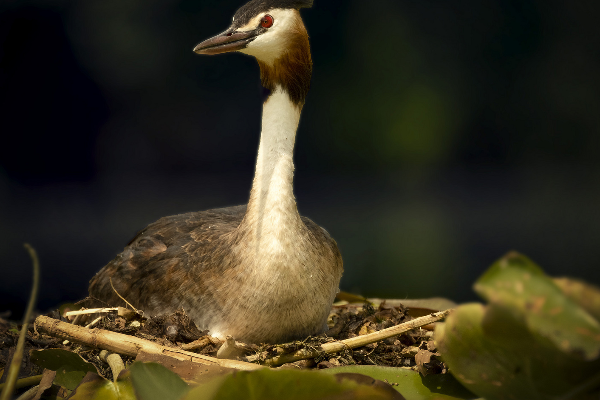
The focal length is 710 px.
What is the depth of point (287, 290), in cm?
61.5
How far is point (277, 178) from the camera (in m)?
0.654
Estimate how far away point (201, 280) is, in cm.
64.6
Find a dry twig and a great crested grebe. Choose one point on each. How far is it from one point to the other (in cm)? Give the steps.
Dry twig: pixel (127, 344), depth ≈ 53.7 cm
Great crested grebe: pixel (251, 238), depth ≈ 62.9 cm
Offset in the image plane ≈ 11.3 cm
Depth offset = 62.9 - 53.7 = 9.2 cm
Straight-line distance = sqrt(offset in the image plane^2 + depth offset^2) = sqrt(11.3^2 + 9.2^2) = 14.6 cm
